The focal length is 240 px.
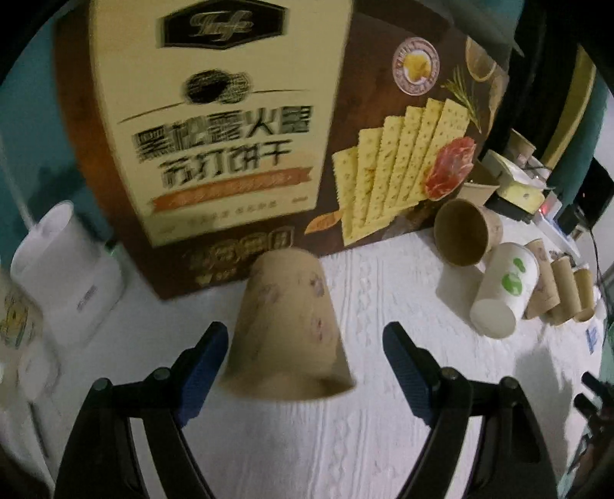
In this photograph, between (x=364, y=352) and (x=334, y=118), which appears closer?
(x=334, y=118)

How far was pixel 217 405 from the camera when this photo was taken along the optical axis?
0.13 m

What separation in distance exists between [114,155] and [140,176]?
1.9 centimetres

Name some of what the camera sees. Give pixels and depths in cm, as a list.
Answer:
- brown paper cup (286, 329): 10.8 cm
- white tablecloth (345, 441): 12.6 cm
- cracker box (230, 134): 9.5 cm

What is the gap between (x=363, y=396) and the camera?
14.7cm

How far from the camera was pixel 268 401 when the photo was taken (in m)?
0.14

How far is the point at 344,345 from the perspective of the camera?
0.561ft

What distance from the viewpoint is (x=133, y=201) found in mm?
97

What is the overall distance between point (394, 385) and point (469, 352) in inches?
3.50

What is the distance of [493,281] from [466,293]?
0.153ft

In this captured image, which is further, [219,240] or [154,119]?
[219,240]

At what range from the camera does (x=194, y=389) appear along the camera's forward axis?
73mm

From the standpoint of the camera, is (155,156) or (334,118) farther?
(334,118)

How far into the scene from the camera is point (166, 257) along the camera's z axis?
0.14m

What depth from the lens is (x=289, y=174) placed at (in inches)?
5.05

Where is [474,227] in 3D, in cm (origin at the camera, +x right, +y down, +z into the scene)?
(19.3, -3.8, 21.6)

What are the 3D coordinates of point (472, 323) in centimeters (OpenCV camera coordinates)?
(17.0, 6.3, 19.0)

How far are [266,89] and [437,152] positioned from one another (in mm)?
150
